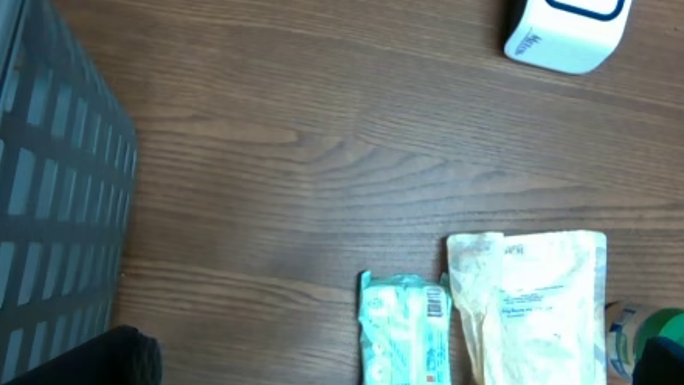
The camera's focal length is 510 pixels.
In the wrist view, how should the gripper be shifted to sit in line with the grey basket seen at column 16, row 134 in mm?
Answer:
left: 138 and up: 6
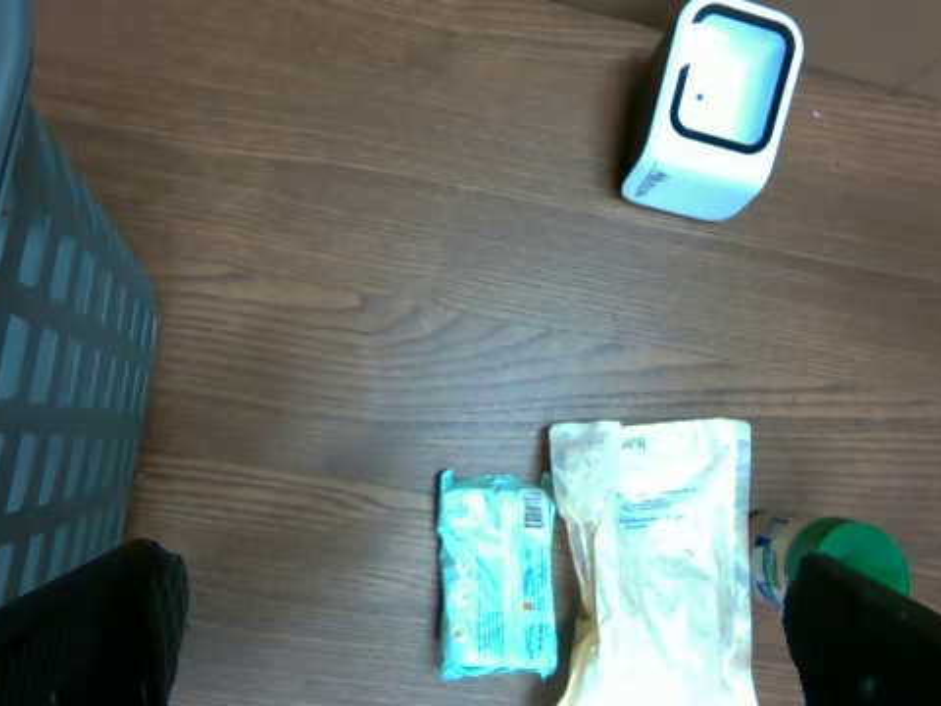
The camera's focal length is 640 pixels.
In the wrist view, how should the gripper be shifted to sit in line with the white barcode scanner in mm?
Answer:
right: 159 and up: 60
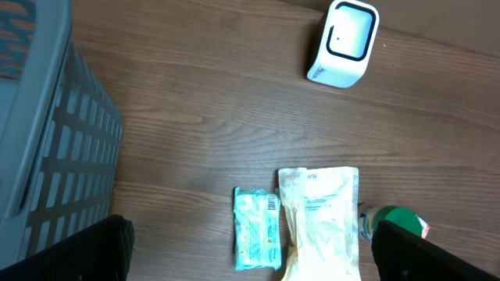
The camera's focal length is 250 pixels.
In the wrist view, how should the gripper be shifted to sit in line with the grey basket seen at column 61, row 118 in mm?
Answer:
left: 138 and up: 6
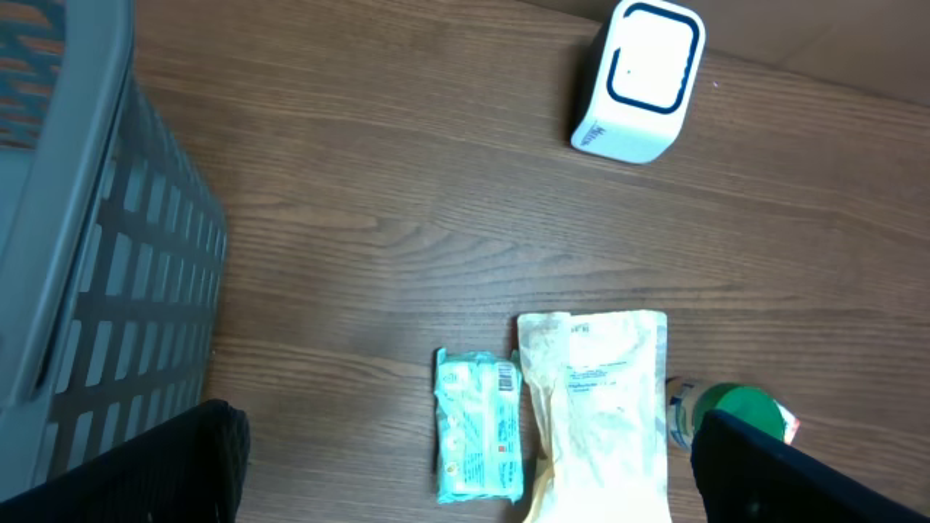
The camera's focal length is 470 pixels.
In the wrist view, how should the gripper be shifted to sit in line with the white barcode scanner in mm?
Answer:
right: 159 and up: 60
